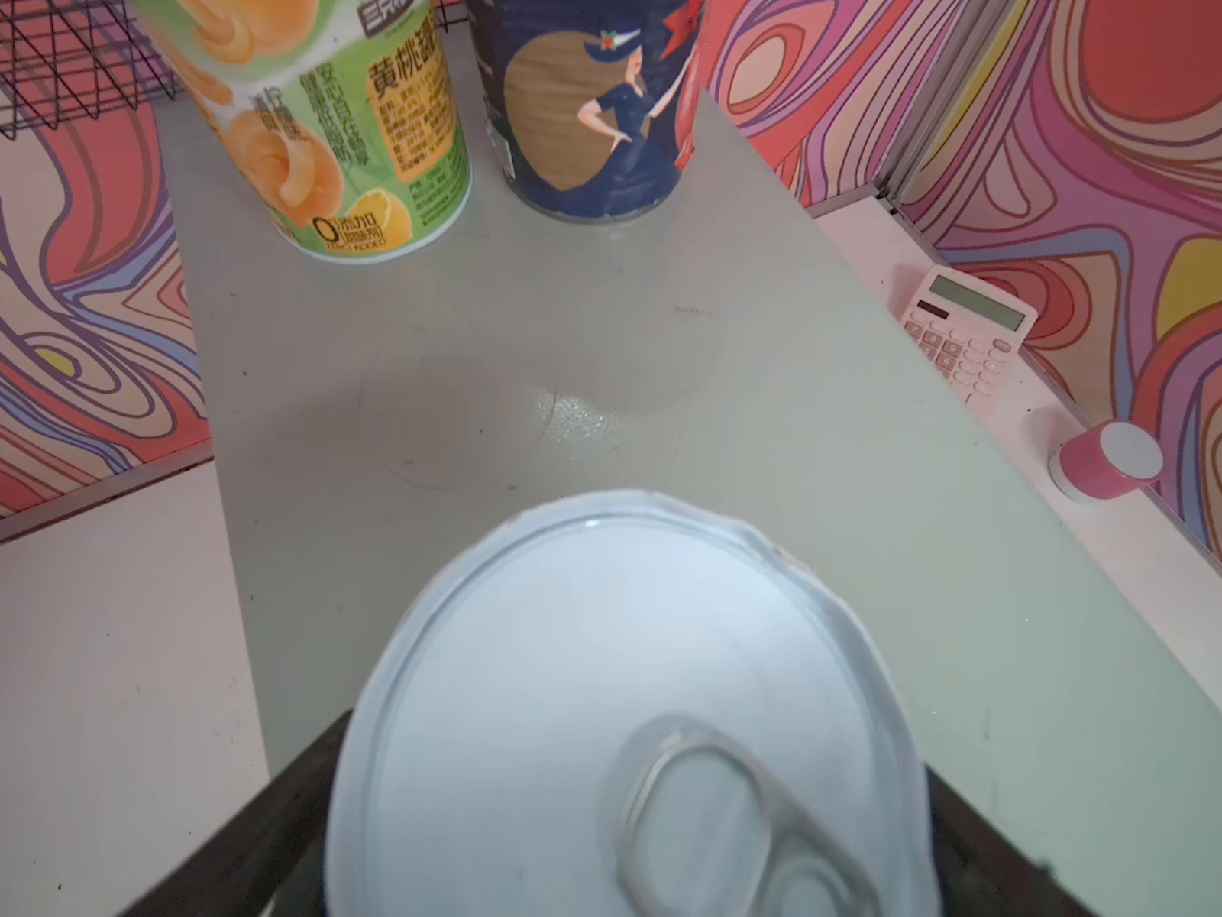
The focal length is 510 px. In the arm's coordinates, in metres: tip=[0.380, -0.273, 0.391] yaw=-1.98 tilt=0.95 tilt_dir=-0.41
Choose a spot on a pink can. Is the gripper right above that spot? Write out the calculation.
Pink can: at (615, 674)
Spot straight below the gripper: (595, 746)
Offset right in the picture ≈ 0.003 m
Offset up in the picture ≈ 0.010 m
Picture right, in the arm's axes = (cos(yaw), sin(yaw)) = (cos(-1.98), sin(-1.98)) = (-0.398, -0.917)
Picture up, in the arm's axes = (-sin(yaw), cos(yaw)) = (0.917, -0.398)
Move = offset right × picture right + offset up × picture up = 0.003 × (-0.398, -0.917) + 0.010 × (0.917, -0.398) = (0.008, -0.007) m
Target = tip + move = (0.380, -0.273) + (0.008, -0.007) = (0.388, -0.280) m
Distance to move = √(0.008² + (-0.007)²) = 0.011 m
Lined up (within 0.02 m)? 0.011 < 0.02, so yes
